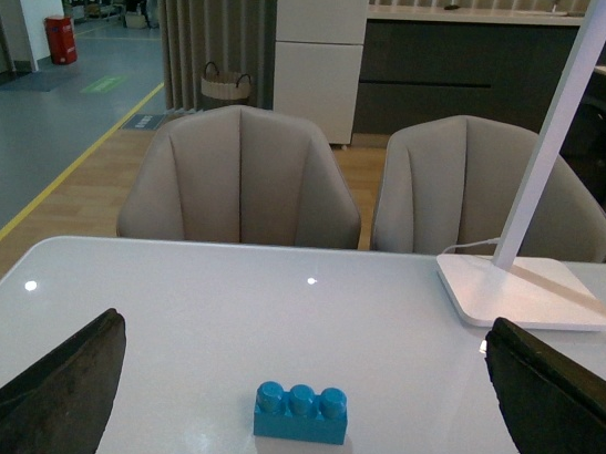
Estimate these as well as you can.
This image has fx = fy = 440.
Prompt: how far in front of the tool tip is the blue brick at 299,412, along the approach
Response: 21.7 cm

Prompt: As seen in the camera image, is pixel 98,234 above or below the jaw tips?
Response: above

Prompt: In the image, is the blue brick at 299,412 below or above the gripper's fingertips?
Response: below

